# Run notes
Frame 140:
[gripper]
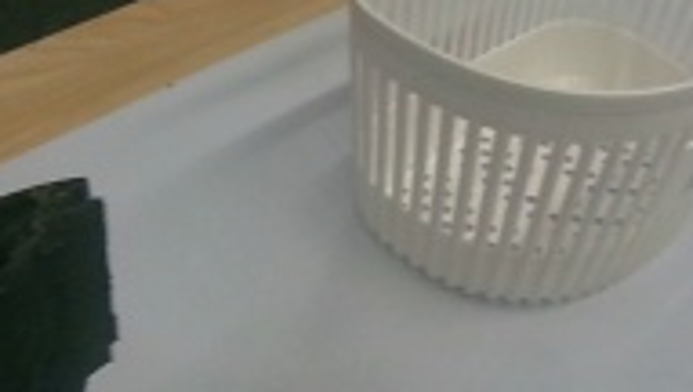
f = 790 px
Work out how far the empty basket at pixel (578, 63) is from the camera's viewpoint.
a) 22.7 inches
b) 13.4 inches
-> b)
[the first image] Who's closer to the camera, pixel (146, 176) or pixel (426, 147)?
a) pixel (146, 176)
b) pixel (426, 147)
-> b)
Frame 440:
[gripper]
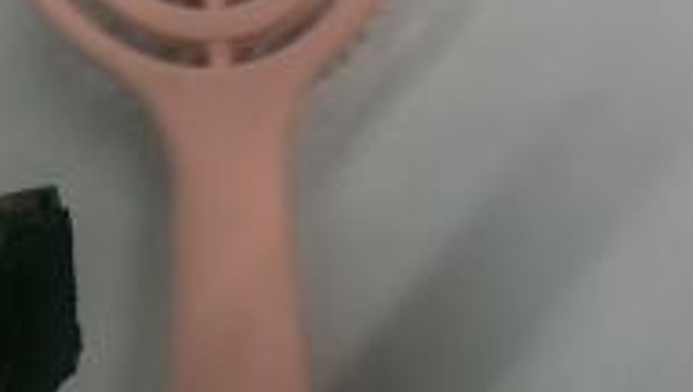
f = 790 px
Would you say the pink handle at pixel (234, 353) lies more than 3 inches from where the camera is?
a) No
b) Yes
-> b)
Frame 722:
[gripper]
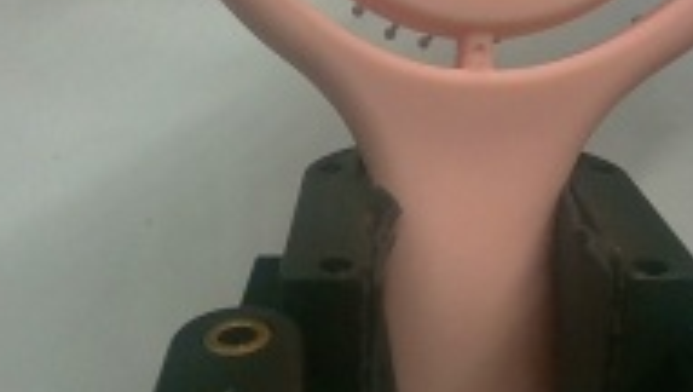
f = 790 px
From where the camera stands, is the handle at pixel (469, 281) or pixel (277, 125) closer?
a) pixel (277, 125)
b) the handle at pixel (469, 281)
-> b)
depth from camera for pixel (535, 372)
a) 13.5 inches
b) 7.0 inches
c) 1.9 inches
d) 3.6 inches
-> d)
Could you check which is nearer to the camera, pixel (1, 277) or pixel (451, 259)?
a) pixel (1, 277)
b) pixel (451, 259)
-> b)
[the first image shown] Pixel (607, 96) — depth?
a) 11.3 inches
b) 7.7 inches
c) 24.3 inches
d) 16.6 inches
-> b)
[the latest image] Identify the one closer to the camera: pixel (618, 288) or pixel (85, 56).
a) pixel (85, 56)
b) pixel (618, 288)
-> b)
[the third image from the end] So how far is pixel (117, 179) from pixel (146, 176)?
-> 0.4 inches
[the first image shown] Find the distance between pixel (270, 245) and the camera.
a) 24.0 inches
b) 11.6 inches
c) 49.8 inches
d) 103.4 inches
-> b)
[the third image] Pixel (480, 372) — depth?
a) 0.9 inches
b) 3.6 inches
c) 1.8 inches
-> b)
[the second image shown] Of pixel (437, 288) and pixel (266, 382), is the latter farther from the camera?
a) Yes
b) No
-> b)
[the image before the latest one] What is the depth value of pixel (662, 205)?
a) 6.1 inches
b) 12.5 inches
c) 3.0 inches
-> a)
